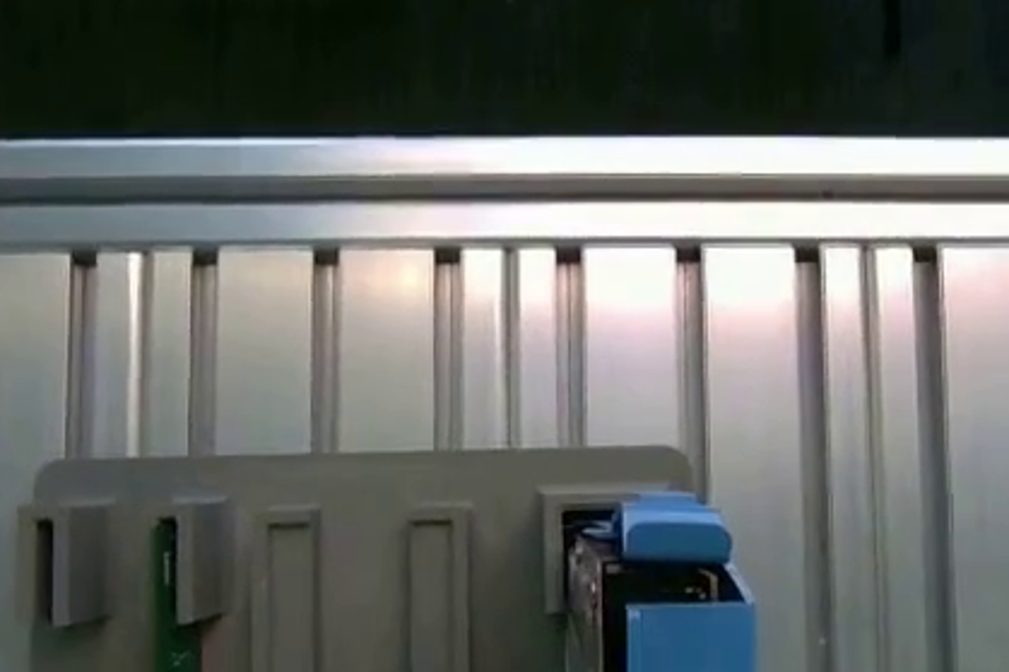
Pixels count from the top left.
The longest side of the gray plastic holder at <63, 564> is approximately 0.035 m.
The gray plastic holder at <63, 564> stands 0.031 m high.
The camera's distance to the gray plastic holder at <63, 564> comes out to 0.272 m.
